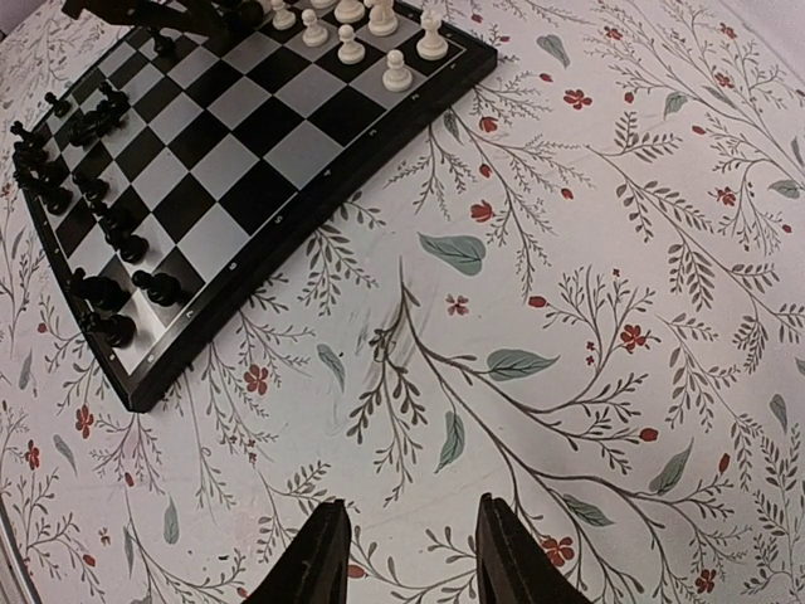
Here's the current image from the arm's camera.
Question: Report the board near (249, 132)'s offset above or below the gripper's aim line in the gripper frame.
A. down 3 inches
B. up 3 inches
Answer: B

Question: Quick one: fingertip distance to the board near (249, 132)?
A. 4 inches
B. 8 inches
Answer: B

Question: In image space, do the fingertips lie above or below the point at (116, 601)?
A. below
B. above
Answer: B

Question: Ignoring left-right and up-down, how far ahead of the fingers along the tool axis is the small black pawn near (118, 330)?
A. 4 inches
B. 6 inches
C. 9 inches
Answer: A

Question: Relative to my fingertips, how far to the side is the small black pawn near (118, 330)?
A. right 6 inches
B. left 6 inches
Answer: B

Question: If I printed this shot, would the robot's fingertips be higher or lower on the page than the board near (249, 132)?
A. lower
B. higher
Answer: A

